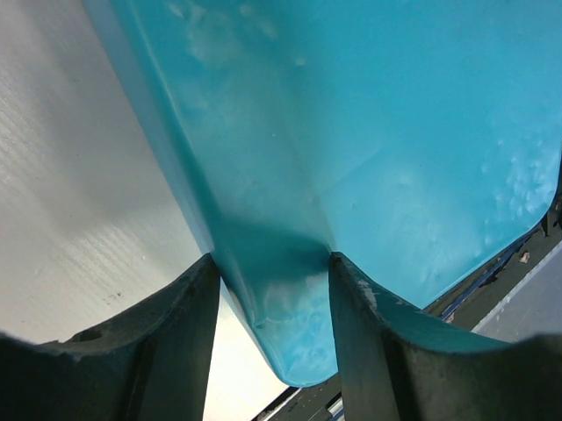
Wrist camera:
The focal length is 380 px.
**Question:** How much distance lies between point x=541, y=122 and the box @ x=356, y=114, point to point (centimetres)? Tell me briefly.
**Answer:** Estimated: 11.4 cm.

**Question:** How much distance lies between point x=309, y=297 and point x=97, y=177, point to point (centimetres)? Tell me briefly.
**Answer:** Estimated: 9.7 cm.

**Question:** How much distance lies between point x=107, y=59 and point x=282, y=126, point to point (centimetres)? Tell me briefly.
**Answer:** Estimated: 7.4 cm.

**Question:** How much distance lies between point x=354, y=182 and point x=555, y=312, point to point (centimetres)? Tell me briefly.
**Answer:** Estimated: 46.0 cm.

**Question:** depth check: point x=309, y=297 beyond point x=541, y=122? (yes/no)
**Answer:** No

